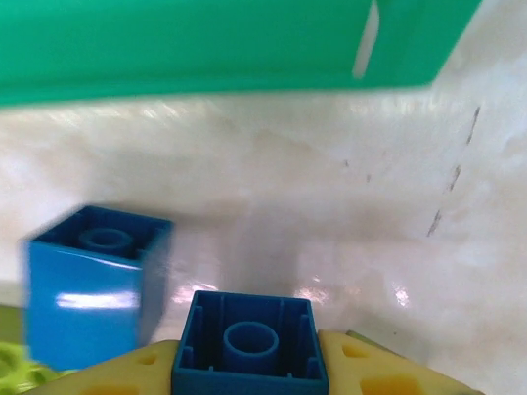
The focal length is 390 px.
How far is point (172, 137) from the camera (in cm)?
11.7
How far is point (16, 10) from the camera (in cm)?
6.7
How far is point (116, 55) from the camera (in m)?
0.07
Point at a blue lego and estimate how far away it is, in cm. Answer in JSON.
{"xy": [250, 378], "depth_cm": 7.7}
